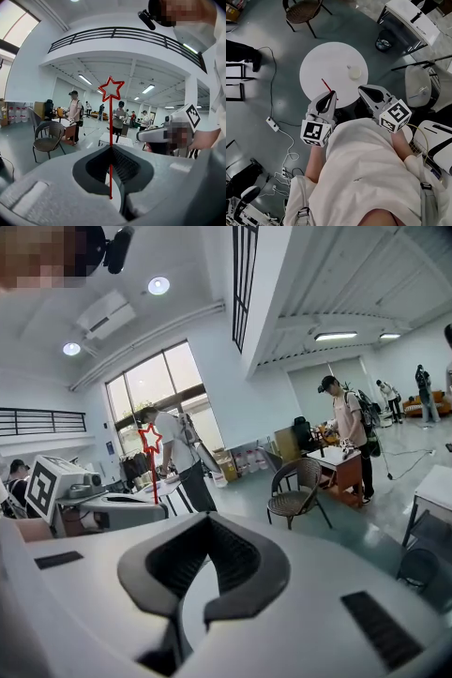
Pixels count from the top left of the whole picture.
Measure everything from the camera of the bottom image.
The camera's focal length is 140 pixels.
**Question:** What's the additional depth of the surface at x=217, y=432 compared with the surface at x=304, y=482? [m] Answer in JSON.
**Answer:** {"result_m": 2.91}

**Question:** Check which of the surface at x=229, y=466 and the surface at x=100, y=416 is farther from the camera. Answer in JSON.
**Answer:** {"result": "surface at x=100, y=416"}

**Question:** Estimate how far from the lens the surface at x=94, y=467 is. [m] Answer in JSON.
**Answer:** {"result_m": 4.11}

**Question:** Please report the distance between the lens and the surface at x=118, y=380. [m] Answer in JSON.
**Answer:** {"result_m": 4.03}

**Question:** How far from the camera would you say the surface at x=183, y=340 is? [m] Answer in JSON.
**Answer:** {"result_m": 3.68}

